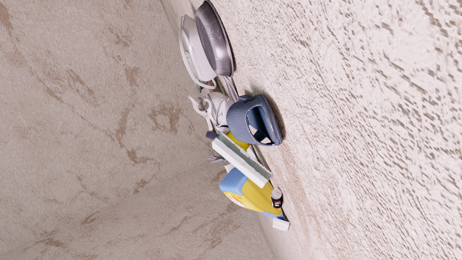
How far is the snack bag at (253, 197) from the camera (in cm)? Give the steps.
Endpoints: (219, 186), (283, 213)
True span ≈ 22.8 cm
Span in pixels = sqrt((283 - 219)^2 + (213 - 186)^2) = 69 px
Focal length ≈ 330 px
Depth = focal length * true span / span in pixels = 330 * 22.8 / 69 = 109.0 cm
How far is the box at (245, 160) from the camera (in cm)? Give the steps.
Endpoints: (214, 138), (267, 182)
True span ≈ 20.2 cm
Span in pixels = sqrt((267 - 214)^2 + (182 - 138)^2) = 69 px
Depth = focal length * true span / span in pixels = 330 * 20.2 / 69 = 96.6 cm
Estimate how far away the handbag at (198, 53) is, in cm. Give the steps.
Endpoints: (182, 16), (211, 89)
True span ≈ 24.7 cm
Span in pixels = sqrt((211 - 182)^2 + (89 - 16)^2) = 79 px
Depth = focal length * true span / span in pixels = 330 * 24.7 / 79 = 103.2 cm
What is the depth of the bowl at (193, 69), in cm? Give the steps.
Endpoints: (184, 50), (205, 83)
True span ≈ 13.8 cm
Span in pixels = sqrt((205 - 184)^2 + (83 - 50)^2) = 39 px
Depth = focal length * true span / span in pixels = 330 * 13.8 / 39 = 116.8 cm
